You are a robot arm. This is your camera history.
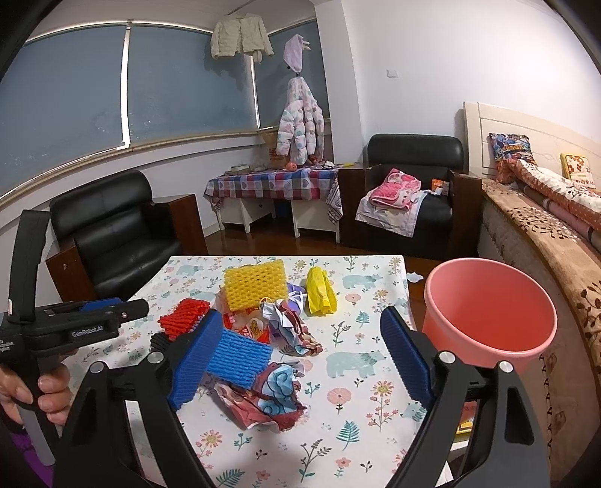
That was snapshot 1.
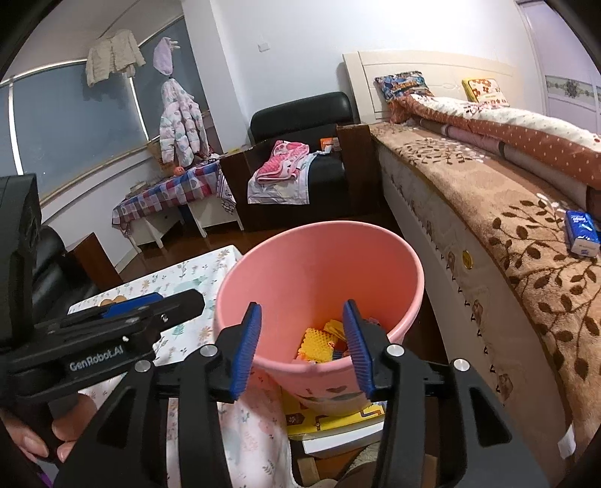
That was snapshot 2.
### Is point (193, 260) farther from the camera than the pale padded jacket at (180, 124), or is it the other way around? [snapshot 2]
The pale padded jacket at (180, 124).

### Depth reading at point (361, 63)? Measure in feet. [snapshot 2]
4.2 ft.

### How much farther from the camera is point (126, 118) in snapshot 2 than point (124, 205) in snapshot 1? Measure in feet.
1.5 ft.

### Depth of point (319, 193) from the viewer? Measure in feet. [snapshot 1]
5.2 ft.

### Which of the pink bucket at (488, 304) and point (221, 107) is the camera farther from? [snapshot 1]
Point (221, 107).

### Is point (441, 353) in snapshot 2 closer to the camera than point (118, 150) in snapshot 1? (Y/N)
Y.

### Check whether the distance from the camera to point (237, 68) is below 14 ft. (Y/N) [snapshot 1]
Y.

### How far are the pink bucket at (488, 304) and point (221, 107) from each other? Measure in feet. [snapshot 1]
8.3 ft.

